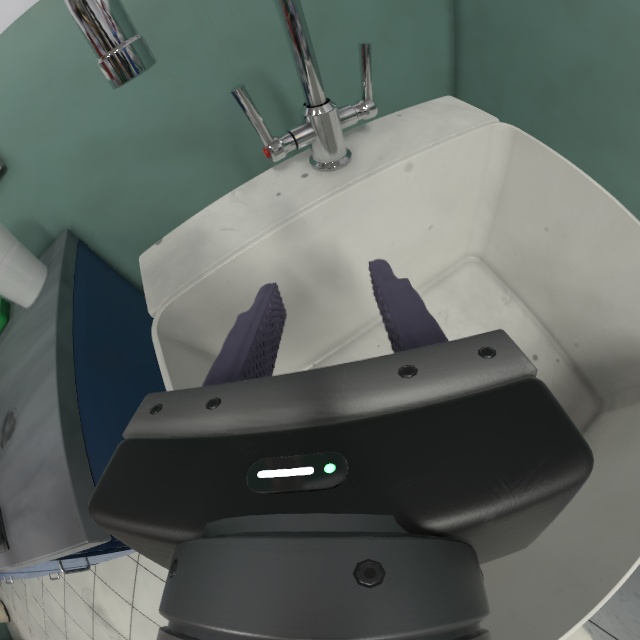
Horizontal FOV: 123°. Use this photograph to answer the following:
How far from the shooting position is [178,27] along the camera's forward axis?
12.18 inches

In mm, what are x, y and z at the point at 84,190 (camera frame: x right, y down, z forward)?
(-494, -272, 449)

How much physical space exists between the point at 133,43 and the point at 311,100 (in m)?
0.222

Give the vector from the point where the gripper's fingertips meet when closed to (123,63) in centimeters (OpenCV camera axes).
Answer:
(-9.0, -9.4, -10.9)

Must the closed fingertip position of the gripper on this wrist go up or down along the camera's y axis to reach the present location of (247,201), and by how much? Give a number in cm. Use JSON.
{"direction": "up", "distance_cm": 12.3}

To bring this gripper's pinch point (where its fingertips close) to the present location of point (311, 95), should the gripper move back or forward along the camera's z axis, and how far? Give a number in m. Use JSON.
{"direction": "forward", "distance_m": 0.063}

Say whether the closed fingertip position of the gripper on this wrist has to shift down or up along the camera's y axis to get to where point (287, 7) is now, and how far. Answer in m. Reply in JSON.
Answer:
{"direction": "up", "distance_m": 0.254}

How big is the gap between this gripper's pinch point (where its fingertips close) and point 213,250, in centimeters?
18.2

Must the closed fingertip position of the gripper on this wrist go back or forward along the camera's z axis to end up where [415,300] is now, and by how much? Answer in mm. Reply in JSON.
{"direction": "back", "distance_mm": 67}

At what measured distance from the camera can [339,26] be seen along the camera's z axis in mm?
437

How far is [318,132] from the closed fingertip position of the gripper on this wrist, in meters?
0.208

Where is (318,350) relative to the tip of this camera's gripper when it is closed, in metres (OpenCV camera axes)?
(-0.006, 0.074, 0.355)

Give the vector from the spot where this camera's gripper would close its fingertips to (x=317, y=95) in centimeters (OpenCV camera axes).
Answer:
(-0.6, -21.2, 6.3)

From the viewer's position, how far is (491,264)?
1.792 ft

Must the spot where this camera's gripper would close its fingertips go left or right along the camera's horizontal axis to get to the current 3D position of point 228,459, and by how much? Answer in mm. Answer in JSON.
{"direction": "left", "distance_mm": 23}

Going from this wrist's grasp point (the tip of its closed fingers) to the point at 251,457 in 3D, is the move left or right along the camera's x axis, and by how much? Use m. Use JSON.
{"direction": "left", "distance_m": 0.017}

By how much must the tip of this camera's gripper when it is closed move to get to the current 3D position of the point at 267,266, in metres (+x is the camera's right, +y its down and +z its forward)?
(-0.063, -0.041, 0.146)

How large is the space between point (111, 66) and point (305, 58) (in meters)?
0.207

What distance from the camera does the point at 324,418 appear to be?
61mm

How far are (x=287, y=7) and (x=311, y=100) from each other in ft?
0.352
